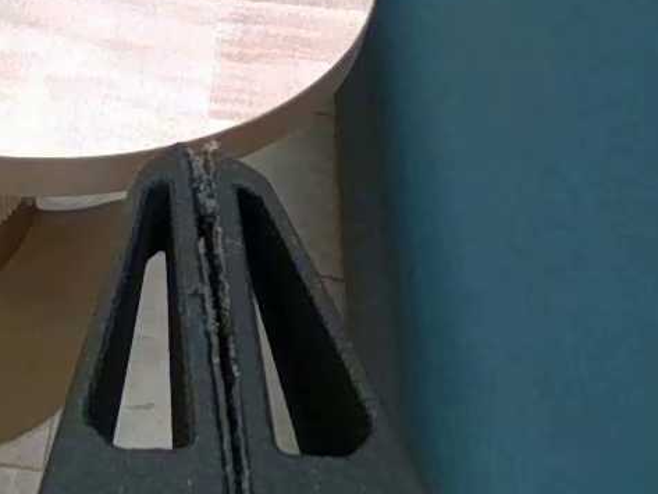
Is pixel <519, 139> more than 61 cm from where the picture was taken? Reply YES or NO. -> YES.
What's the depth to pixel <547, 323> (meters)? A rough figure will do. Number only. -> 0.72
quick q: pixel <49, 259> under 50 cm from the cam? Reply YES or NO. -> NO.
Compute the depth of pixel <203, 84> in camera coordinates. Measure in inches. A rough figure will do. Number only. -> 14
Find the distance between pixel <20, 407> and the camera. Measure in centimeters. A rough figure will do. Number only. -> 102
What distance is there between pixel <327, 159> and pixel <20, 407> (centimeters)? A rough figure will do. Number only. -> 56
